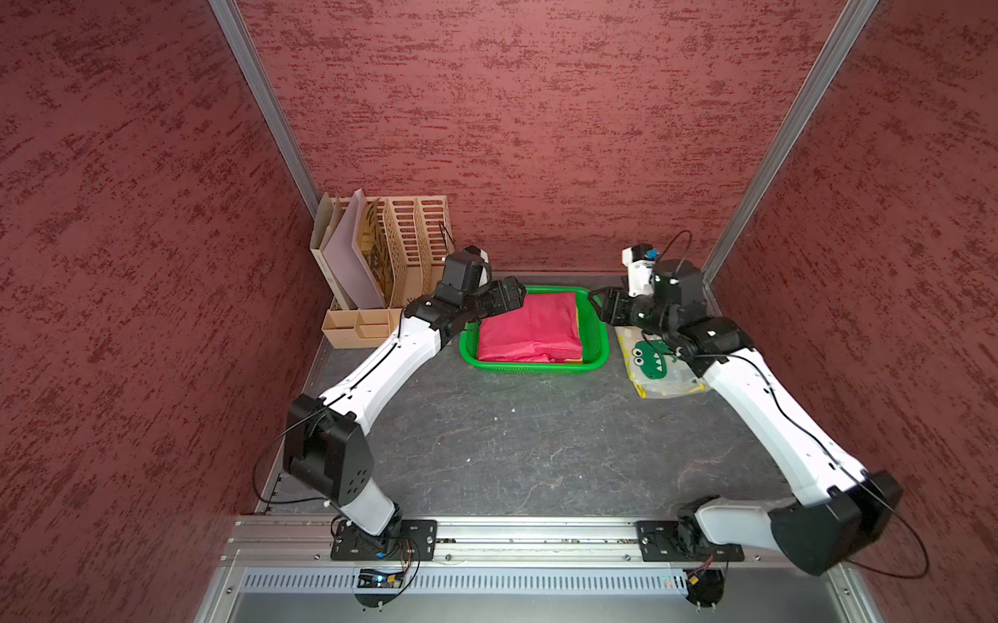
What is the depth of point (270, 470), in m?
0.888
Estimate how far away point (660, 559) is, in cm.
73.4
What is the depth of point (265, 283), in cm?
86.0
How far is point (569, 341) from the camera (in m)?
0.968
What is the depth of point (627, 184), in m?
1.014
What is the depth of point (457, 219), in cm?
110.5
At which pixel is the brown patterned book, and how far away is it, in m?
(374, 245), 1.032 m
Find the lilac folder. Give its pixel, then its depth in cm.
(358, 289), 97.6 cm
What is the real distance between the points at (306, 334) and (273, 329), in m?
0.154
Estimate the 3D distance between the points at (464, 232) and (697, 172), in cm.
66.3
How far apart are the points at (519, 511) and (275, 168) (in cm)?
96.0
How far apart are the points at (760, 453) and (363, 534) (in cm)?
86.4
